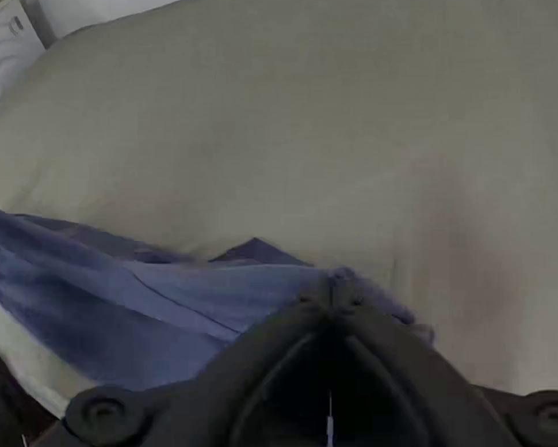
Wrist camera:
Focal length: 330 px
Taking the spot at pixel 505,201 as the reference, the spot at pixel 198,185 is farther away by 13 cm.
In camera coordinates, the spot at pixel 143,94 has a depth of 58 cm.
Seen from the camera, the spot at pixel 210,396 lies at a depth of 7 cm.
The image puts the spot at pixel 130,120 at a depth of 53 cm.
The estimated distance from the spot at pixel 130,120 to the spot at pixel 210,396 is 57 cm.
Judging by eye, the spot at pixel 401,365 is 7 cm from the camera.
